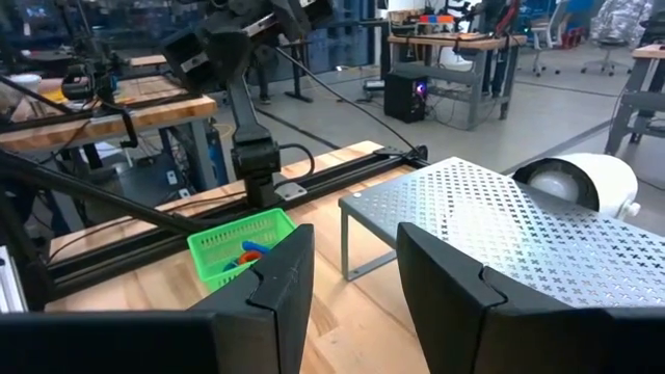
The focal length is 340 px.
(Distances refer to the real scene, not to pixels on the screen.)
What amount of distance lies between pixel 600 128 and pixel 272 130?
3.197 meters

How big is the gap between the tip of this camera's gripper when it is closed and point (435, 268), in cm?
3.4

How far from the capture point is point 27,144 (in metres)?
1.164

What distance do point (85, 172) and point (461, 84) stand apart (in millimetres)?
3360

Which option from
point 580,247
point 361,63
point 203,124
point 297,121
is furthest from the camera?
point 361,63

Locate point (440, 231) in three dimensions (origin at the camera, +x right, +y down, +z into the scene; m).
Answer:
(0.116, 0.046, 0.359)

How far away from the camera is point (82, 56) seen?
4.145ft

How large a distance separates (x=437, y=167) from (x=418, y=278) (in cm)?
42.7

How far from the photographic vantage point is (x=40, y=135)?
3.859ft

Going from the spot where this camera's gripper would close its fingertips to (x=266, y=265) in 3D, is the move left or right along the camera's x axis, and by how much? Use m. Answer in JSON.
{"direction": "left", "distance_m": 0.025}

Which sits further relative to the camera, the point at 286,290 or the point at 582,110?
the point at 582,110

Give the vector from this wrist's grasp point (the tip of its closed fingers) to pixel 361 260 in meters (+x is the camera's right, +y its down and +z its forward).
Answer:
(0.036, 0.094, 0.415)

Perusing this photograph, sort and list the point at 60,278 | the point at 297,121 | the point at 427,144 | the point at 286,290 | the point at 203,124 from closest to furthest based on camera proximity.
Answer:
the point at 286,290, the point at 60,278, the point at 203,124, the point at 427,144, the point at 297,121

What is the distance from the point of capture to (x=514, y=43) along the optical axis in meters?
3.118

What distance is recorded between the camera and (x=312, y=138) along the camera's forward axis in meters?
3.269

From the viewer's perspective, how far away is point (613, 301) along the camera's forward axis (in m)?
0.266

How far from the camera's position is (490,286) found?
0.067 meters

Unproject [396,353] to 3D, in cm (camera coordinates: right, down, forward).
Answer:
(7.4, 18.9, 38.3)

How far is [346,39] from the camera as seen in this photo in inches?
189.59

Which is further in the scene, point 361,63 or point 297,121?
point 361,63

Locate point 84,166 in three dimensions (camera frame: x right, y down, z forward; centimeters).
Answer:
(-170.9, -14.4, 233.2)

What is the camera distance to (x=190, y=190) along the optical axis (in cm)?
206.8

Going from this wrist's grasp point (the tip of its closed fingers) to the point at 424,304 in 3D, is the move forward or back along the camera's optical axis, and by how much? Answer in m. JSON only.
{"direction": "back", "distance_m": 0.023}

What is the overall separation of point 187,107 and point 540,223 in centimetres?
139.5

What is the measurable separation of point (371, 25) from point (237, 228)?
14.012ft

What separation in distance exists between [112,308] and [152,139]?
8.133 feet
